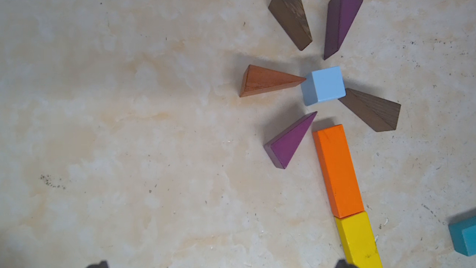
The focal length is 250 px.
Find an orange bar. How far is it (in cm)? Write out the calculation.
Location: (330, 139)
Opposite edges: (323, 176), (353, 168)
Size in pixels = √((353 − 323)² + (176 − 168)²) = 31 px
Physical size ≈ 3.2 cm
Distance from the camera = focal length × physical size ÷ size in pixels = 250 × 3.2 ÷ 31 = 25.8 cm
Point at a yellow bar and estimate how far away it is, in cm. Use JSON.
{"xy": [352, 226], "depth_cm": 25.9}
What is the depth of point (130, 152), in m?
0.26
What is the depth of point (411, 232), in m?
0.28
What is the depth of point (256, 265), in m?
0.26
